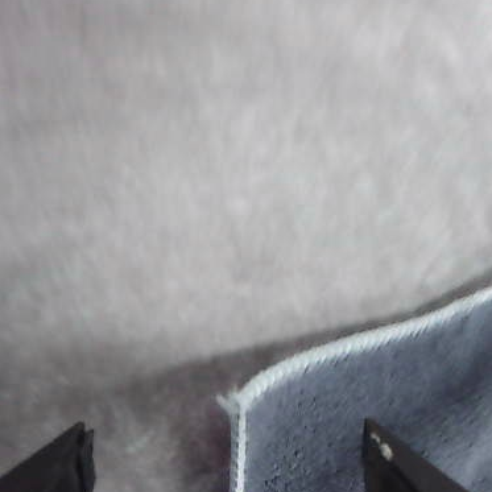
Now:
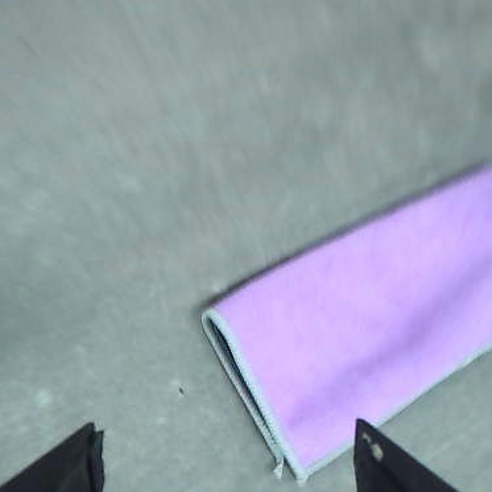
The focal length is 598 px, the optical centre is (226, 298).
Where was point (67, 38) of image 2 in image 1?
[71, 128]
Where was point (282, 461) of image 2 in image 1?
out of view
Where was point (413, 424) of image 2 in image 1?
out of view
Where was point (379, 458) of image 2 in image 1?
on the gripper
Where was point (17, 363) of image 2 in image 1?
out of view
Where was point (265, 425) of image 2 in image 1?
out of view
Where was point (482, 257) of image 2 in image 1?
out of view
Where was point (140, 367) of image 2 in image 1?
out of view
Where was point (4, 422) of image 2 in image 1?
out of view
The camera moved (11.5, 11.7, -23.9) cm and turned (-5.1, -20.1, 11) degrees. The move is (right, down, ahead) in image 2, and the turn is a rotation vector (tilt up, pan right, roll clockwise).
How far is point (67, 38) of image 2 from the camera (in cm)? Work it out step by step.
In image 1: (71, 128)
Lens distortion: small
Corrected for the turn = (71, 128) rotated by (5.1, 20.1, -11) degrees = (248, 89)
Parallax in x = 248 − 67 = 181 px
Pixels from centre = 248 − 226 = 22 px
Depth = (focal length × move right − pixels from centre × move ahead) / parallax = (598 × 11.5 − 22 × (-23.9)) / 181 = (6877 − (-525.8)) / 181 = 7402.8 / 181 = 40.9 cm
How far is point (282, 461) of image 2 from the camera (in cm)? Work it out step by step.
In image 1: out of view, so can't triangulate
Estimated depth ≈ 36.7 cm
